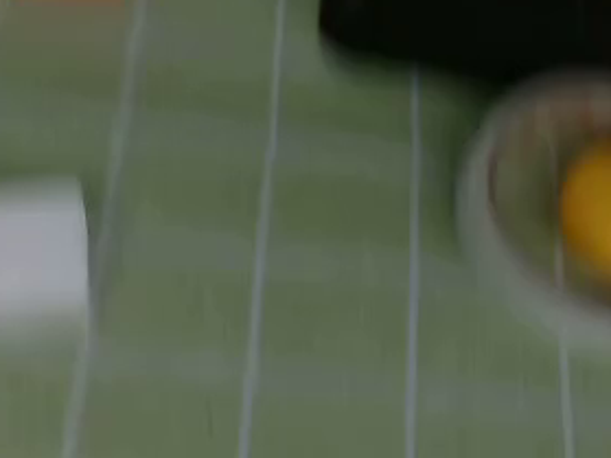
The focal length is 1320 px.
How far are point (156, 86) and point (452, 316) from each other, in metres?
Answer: approx. 0.128 m
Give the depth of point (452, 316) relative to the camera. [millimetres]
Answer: approx. 432 mm
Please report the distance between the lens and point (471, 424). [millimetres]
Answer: approx. 414 mm
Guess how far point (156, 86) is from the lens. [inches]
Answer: approx. 18.0 in
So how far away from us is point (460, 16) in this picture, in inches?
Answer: approx. 18.4 in
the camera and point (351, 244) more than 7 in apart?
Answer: yes
